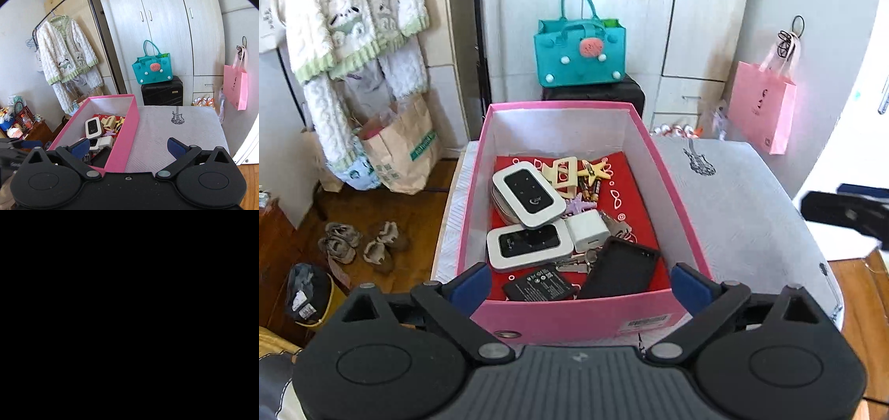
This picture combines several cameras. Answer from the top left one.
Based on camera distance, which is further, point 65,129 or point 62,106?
point 62,106

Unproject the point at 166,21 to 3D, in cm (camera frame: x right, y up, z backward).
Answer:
(31.6, 75.1, -75.9)

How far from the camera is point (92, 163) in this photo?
1.020 ft

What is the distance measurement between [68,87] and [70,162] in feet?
5.41

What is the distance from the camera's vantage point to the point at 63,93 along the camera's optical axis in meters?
1.00

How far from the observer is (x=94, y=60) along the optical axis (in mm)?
1106

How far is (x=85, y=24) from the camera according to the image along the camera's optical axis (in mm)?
984

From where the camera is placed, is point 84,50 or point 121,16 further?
point 84,50

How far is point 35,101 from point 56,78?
69.1cm

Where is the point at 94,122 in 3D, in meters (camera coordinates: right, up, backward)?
(-0.124, -0.038, -0.437)

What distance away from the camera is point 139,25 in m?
0.84

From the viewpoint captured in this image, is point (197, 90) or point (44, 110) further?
point (44, 110)

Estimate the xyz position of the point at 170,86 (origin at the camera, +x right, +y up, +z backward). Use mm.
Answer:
(344, 204, -913)

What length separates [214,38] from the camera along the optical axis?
70.7 cm

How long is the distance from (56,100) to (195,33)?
1841mm

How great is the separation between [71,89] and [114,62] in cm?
74.5

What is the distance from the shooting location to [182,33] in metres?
0.79

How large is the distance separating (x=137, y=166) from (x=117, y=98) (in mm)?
256

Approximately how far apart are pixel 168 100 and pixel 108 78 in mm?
758

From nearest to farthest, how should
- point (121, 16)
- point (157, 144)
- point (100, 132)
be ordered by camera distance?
point (157, 144) < point (100, 132) < point (121, 16)

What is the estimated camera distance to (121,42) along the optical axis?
0.97 metres

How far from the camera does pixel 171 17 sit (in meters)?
0.72

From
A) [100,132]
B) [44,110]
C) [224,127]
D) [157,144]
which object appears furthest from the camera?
[44,110]
